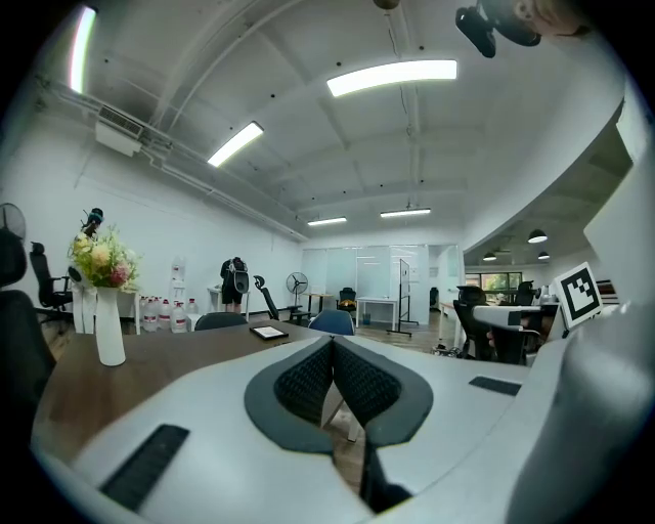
<question>Estimate the camera's range to the spot at (307, 214).</question>
<answer>Relative to the camera, the spot at (307, 214) sits at a depth of 5.35 m.</answer>
<question>Does the spot at (235, 266) lie farther from the camera than the spot at (249, 319)? Reply YES or NO.</question>
<answer>NO</answer>
<question>Tell me the distance between the camera and the spot at (349, 239).</question>
<answer>The depth of the spot at (349, 239) is 5.12 m.</answer>
<question>Is the spot at (462, 211) in excess of 6 m from the lens? Reply YES or NO.</question>
<answer>NO</answer>
